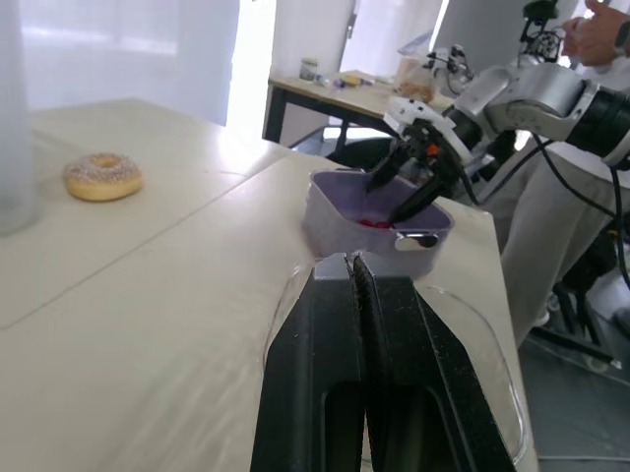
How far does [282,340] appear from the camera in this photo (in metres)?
0.067

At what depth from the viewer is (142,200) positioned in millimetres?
477

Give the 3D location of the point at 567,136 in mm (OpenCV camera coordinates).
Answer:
(244, -97, 370)

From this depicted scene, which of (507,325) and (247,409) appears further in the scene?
(507,325)

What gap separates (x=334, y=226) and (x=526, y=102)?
0.723 ft

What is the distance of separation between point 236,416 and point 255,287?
0.457 ft

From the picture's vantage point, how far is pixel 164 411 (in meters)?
0.251

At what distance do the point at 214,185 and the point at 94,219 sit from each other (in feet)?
0.573

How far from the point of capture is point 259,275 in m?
0.397

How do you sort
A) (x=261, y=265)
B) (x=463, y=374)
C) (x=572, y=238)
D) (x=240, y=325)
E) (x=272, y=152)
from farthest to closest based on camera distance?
(x=572, y=238)
(x=272, y=152)
(x=261, y=265)
(x=240, y=325)
(x=463, y=374)

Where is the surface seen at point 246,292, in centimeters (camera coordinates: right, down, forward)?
(-6.6, 5.4, 36.9)

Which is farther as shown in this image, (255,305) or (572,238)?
(572,238)

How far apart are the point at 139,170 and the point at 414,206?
34.6 centimetres

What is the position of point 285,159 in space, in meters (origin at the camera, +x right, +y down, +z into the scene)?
(-0.055, -0.140, 0.713)

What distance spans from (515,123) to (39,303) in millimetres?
469

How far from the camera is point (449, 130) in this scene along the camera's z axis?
1.302ft

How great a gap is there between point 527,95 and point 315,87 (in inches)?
44.72

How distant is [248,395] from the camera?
27.3cm

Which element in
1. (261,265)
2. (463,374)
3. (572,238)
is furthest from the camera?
(572,238)

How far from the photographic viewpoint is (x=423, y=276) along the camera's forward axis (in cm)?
44.9

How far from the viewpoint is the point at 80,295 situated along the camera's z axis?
1.054 feet

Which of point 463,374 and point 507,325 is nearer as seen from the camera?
point 463,374

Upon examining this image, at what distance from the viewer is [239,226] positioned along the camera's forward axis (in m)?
0.473
